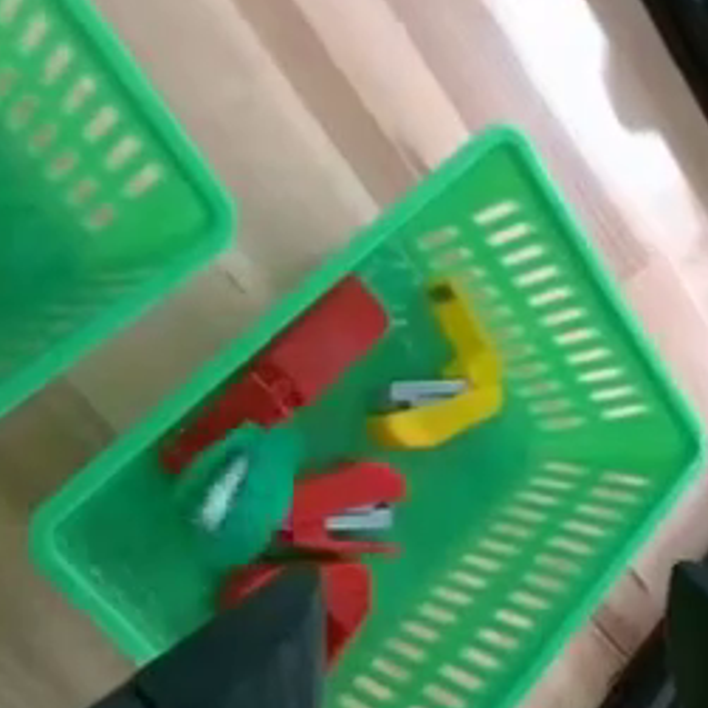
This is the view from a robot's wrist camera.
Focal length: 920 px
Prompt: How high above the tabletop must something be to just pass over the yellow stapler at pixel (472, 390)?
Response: 2.2 centimetres

